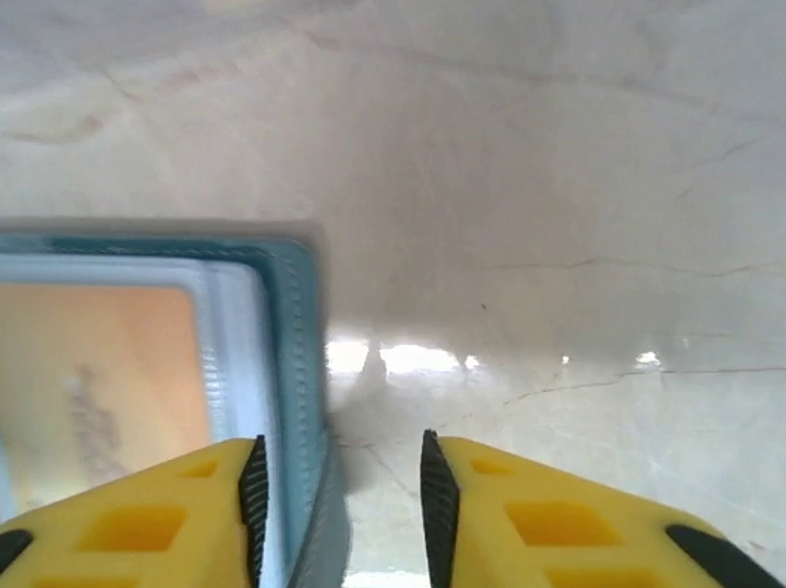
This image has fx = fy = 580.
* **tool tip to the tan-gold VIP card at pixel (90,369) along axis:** 1.3 in
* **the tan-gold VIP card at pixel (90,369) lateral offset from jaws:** Left by 2.1 in
